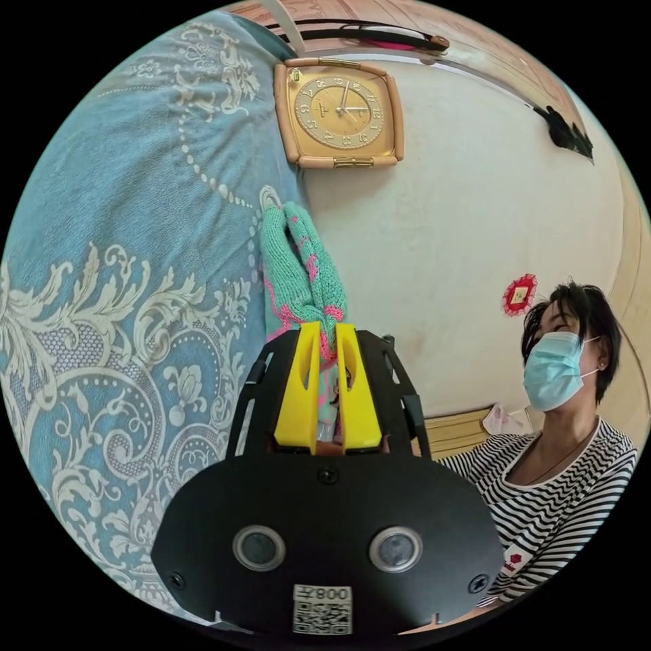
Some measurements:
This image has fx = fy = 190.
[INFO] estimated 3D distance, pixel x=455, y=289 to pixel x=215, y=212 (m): 0.96
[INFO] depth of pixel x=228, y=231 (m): 0.21
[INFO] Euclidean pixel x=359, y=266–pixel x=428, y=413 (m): 1.74
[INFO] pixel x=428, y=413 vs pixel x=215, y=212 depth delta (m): 1.53
